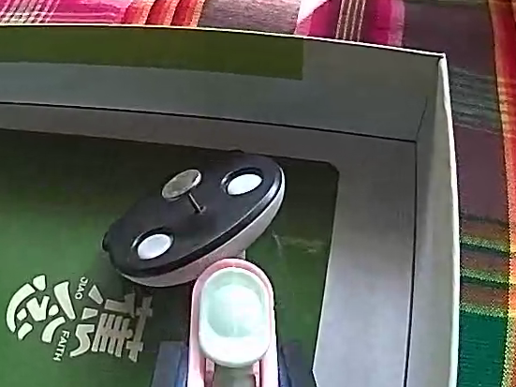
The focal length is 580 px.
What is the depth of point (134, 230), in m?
0.142
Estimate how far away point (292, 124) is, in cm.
16.7
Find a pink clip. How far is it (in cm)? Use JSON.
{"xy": [231, 384], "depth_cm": 10.9}
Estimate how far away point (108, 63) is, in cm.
16.5
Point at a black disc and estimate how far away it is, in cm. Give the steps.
Pixel: (197, 220)
Endpoints: (112, 267), (283, 173)
Span in pixels = sqrt((283 - 112)^2 + (267 - 173)^2) = 195 px
Actual span ≈ 4.6 cm
Depth = focal length * actual span / span in pixels = 580 * 4.6 / 195 = 13.7 cm
